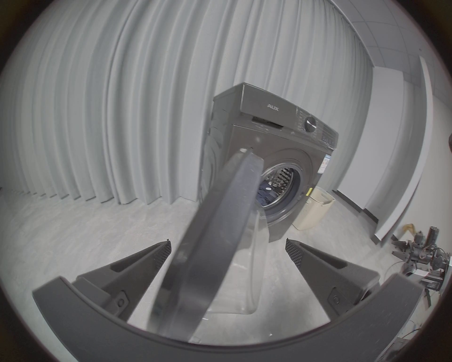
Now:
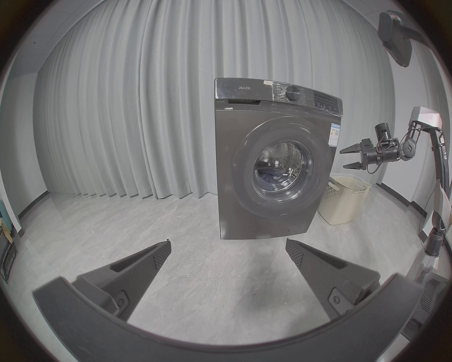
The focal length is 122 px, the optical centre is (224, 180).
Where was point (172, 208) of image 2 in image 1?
[141, 217]
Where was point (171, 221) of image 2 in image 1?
[143, 234]
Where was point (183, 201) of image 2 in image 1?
[151, 207]
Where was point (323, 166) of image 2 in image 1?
[308, 188]
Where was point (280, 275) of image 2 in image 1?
[266, 281]
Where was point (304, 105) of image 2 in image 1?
[314, 137]
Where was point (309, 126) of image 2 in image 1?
[310, 155]
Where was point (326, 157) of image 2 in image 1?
[314, 181]
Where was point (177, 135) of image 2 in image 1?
[151, 129]
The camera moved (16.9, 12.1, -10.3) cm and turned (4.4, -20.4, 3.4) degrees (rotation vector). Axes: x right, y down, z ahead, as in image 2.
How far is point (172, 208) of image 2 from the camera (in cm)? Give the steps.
Match in image 1: (141, 217)
Lens distortion: too large to triangulate
Depth ≈ 103.3 cm
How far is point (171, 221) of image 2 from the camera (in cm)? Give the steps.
Match in image 1: (143, 234)
Lens distortion: too large to triangulate
Depth ≈ 89.5 cm
